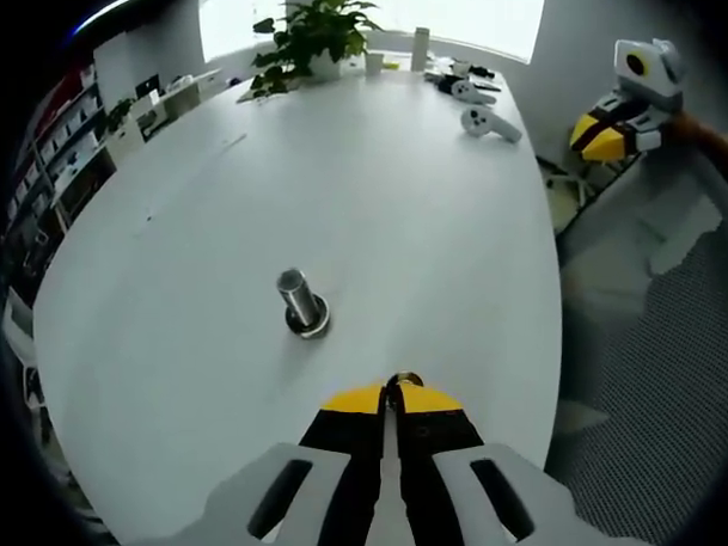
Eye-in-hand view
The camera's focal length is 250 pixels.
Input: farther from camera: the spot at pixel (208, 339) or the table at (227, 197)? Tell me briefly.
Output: Looks like the table at (227, 197).
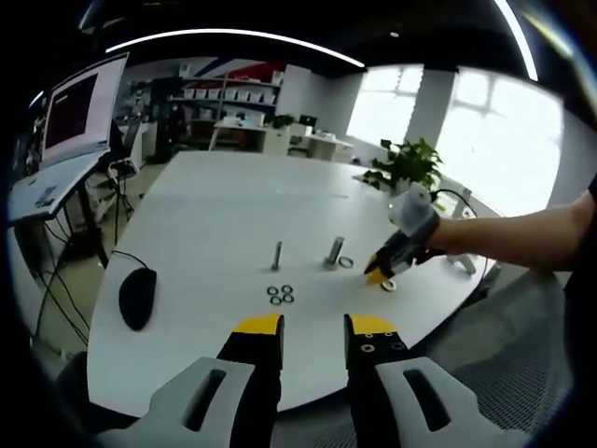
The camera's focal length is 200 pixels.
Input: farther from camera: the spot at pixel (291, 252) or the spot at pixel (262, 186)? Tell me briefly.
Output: Looks like the spot at pixel (262, 186).
